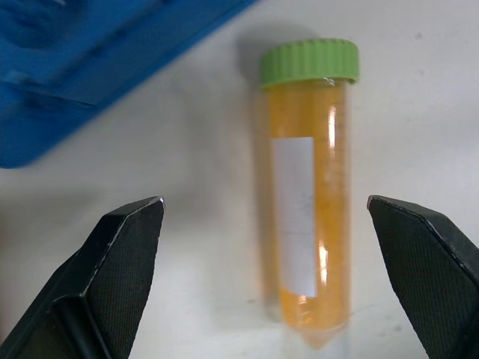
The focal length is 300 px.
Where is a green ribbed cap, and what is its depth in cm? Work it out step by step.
Location: (319, 57)
Edges: (260, 65), (358, 59)
Size in pixels = sqrt((358 - 260)^2 + (65 - 59)^2) = 98 px
Actual size: about 3.7 cm
Depth = focal length * actual size / size in pixels = 300 * 3.7 / 98 = 11.3 cm
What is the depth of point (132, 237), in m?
0.08
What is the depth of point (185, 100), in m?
0.13
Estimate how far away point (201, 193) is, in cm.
13.7
